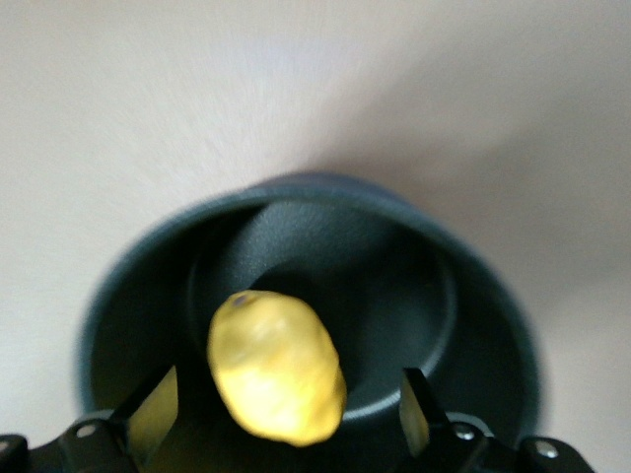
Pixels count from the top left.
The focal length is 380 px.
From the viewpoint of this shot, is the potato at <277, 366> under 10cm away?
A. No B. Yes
A. No
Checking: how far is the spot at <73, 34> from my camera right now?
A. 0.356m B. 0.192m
B. 0.192m
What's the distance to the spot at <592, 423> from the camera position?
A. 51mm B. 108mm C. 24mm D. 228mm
D. 228mm
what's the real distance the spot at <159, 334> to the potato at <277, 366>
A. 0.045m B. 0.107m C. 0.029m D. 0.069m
D. 0.069m
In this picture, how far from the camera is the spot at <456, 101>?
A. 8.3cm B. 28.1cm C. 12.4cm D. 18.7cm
D. 18.7cm
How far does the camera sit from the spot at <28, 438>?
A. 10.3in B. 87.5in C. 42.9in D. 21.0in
A. 10.3in
